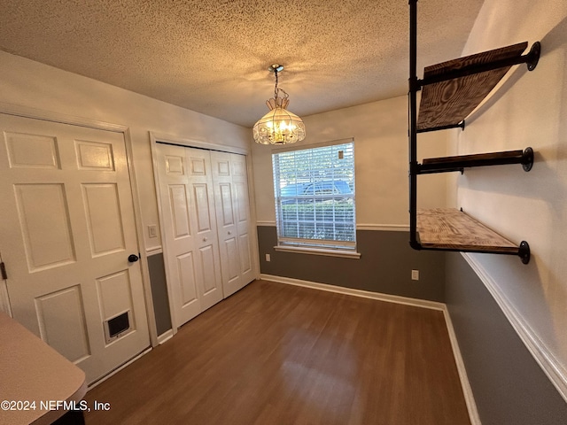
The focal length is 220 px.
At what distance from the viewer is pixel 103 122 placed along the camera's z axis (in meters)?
1.81

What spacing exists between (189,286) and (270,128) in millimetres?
1988

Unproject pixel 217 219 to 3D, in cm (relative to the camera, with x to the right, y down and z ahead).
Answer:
(-86, 9, 292)

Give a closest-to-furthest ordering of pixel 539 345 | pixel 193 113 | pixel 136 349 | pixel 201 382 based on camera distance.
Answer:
pixel 539 345
pixel 201 382
pixel 136 349
pixel 193 113

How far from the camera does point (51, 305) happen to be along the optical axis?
1554mm

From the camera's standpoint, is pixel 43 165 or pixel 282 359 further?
pixel 282 359

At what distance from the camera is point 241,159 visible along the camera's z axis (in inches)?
130

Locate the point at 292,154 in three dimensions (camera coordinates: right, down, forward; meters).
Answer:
(0.13, -0.82, 3.16)

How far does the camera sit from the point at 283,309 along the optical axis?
2682mm

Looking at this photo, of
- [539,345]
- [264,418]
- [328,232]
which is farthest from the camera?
[328,232]

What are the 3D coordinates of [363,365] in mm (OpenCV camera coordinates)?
(643, 1225, 1785)

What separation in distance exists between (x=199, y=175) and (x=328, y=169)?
162 centimetres

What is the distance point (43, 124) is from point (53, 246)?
2.77ft

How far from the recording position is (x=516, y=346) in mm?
805

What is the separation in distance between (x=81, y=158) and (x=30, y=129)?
295 mm

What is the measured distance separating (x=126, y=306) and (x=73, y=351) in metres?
0.41

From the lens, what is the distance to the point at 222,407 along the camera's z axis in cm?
150

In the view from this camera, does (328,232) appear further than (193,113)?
Yes

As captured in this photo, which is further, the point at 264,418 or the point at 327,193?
the point at 327,193

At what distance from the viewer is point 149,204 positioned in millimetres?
2139

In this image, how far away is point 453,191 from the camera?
2.05 meters

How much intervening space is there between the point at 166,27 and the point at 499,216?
192 centimetres

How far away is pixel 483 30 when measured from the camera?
3.97ft
